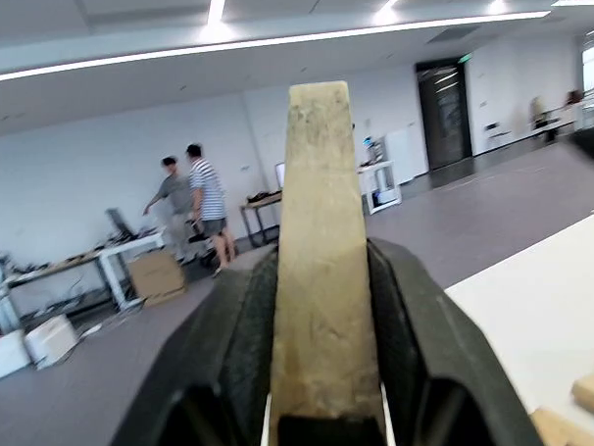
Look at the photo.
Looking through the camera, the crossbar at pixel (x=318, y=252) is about 8.6 centimetres away.
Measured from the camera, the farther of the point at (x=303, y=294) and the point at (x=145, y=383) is the point at (x=303, y=294).
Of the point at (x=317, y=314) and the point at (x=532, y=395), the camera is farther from the point at (x=532, y=395).
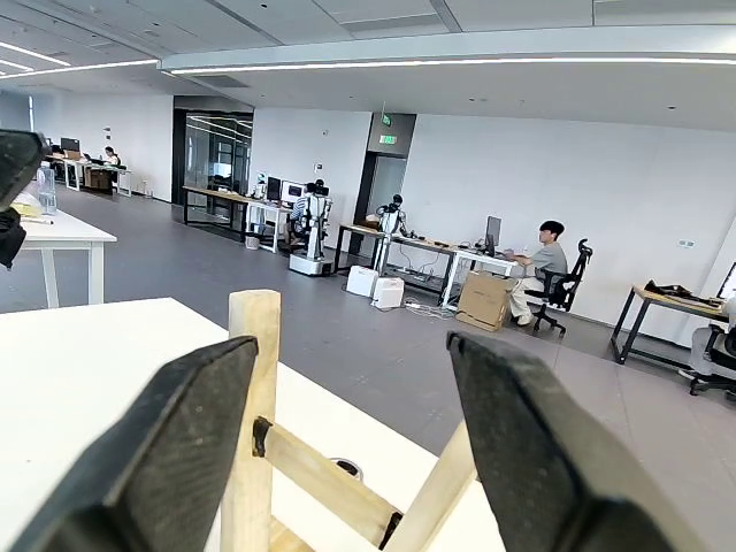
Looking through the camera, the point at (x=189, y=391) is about 6.6 centimetres away.
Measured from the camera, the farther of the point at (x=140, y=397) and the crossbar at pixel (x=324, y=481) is the crossbar at pixel (x=324, y=481).
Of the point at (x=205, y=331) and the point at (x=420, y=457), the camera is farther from the point at (x=205, y=331).
